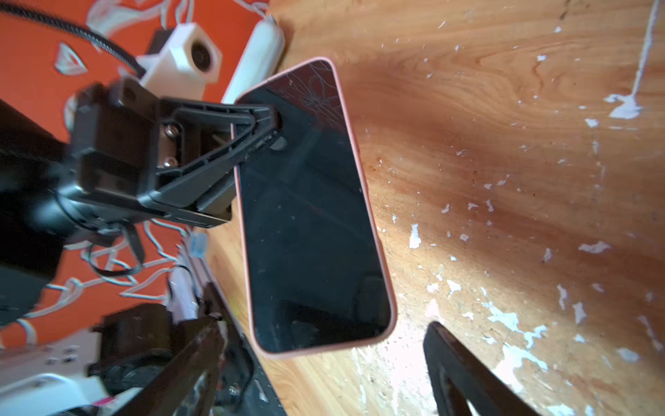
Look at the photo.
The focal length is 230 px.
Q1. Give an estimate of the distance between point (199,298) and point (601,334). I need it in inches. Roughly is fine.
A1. They're about 20 inches apart.

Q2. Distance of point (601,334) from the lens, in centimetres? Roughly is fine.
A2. Looks like 12 centimetres.

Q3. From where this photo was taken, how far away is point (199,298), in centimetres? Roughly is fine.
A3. Roughly 45 centimetres.

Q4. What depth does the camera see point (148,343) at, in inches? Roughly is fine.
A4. 11 inches.

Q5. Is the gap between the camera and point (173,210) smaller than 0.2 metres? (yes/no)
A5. Yes.

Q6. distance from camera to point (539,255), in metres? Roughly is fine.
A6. Its depth is about 0.15 metres.

